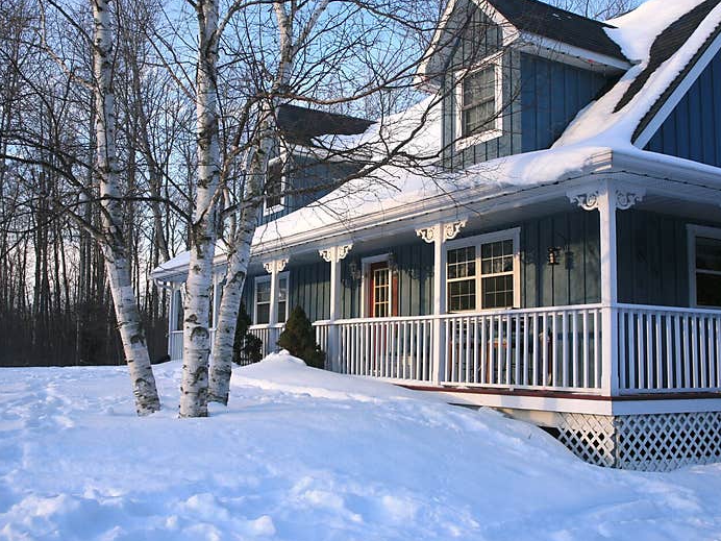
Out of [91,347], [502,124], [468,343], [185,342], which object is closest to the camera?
[185,342]

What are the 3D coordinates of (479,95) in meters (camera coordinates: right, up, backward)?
(1.90, 2.78, -11.18)

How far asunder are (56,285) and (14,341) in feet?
8.73

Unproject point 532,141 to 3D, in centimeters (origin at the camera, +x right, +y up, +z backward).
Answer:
(257, 192, -1047)

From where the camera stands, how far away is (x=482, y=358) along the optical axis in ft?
29.1

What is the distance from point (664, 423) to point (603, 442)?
2.78ft

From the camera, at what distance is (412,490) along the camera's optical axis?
213 inches

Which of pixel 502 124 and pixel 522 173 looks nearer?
pixel 522 173

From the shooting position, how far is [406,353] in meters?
10.5

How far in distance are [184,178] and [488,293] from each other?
59.9 feet

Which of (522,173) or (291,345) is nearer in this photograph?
(522,173)

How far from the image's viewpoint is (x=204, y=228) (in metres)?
7.10

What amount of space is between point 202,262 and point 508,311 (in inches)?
148

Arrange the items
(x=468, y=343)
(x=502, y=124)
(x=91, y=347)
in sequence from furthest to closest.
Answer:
(x=91, y=347) > (x=502, y=124) > (x=468, y=343)

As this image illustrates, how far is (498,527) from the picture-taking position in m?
4.93

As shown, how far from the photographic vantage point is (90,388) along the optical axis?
401 inches

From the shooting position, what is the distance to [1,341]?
26385 millimetres

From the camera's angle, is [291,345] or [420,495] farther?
[291,345]

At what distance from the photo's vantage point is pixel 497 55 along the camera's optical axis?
8.56 meters

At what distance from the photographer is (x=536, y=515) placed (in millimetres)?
5362

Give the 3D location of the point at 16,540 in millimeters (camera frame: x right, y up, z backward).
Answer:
(-1809, -1418, -3683)

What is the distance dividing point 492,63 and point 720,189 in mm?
3310

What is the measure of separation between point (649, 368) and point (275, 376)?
16.4ft
